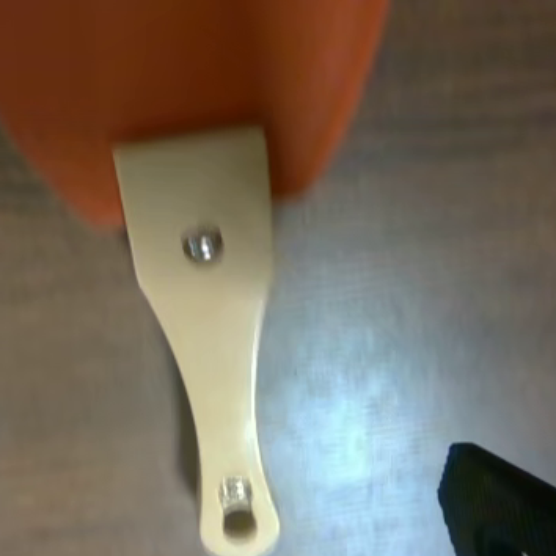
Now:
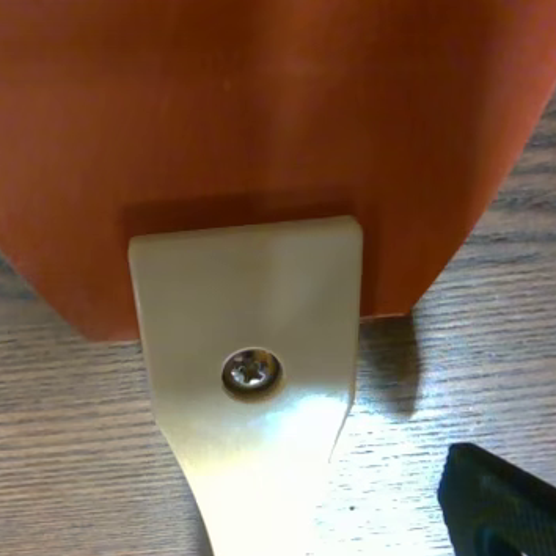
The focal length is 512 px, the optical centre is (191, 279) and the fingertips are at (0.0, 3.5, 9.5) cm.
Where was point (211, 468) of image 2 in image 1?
[178, 316]
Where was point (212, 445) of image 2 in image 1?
[179, 301]
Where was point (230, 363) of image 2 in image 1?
[188, 239]
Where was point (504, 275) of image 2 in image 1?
[387, 173]
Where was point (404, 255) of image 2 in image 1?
[298, 152]
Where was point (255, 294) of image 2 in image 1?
[199, 184]
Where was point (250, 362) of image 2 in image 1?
[202, 238]
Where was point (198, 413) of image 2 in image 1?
[168, 277]
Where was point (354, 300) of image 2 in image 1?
[265, 188]
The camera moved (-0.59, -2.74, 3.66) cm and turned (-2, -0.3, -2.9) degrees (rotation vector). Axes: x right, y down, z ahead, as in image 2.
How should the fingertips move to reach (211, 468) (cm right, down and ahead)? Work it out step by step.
Same point in image 1: (178, 316)
Lens distortion: small
Without the rotation = (178, 316) rotated by (2, 0.3, 2.9) degrees = (179, 297)
Disparity in y = 297 − 468 = -171 px
Pixels from centre = 297 − 279 = 18 px
Depth = (focal length × move down − pixels from centre × move ahead) / disparity = (512 × (-2.74) − 18 × 3.66) / (-171) = (-1402.88 − 65.88) / (-171) = -1468.76 / (-171) = 8.6 cm
Right of the camera = (x − centre x) × depth / focal length = (211 − 191) × 8.6 / 512 = 0.3 cm
Down from the camera = (y − centre y) × depth / focal length = (468 − 279) × 8.6 / 512 = 3.2 cm
Offset = (right, down, depth) − fingertips = (0.3, 3.2, 8.6) − (0.0, 3.5, 9.5) = (0.3, -0.3, -0.9) cm
Between the fingers? yes
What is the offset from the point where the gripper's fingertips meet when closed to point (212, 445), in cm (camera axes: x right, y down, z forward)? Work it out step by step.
Same point in image 1: (179, 301)
Lens distortion: small
Without the rotation = (179, 301) rotated by (2, 0.3, 2.9) degrees = (181, 283)
Disparity in y = 283 − 445 = -162 px
Pixels from centre = 283 − 279 = 4 px
Depth = (focal length × move down − pixels from centre × move ahead) / disparity = (512 × (-2.74) − 4 × 3.66) / (-162) = (-1402.88 − 14.64) / (-162) = -1417.52 / (-162) = 8.8 cm
Right of the camera = (x − centre x) × depth / focal length = (212 − 191) × 8.8 / 512 = 0.4 cm
Down from the camera = (y − centre y) × depth / focal length = (445 − 279) × 8.8 / 512 = 2.9 cm
Offset = (right, down, depth) − fingertips = (0.4, 2.9, 8.8) − (0.0, 3.5, 9.5) = (0.4, -0.6, -0.7) cm
Between the fingers? yes
